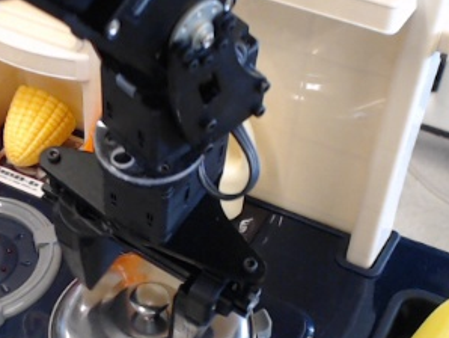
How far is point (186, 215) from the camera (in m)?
0.348
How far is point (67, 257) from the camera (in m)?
0.394
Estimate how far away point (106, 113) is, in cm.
31.0
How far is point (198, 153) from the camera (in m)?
0.313
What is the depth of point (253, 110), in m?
0.309
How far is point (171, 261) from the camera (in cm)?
36.3
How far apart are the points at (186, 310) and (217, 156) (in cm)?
6.3
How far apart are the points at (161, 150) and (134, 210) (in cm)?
4.4
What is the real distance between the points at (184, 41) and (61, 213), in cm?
13.6
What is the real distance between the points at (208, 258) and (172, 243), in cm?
1.5
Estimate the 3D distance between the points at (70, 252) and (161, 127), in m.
0.113
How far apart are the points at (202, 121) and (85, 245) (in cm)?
11.1
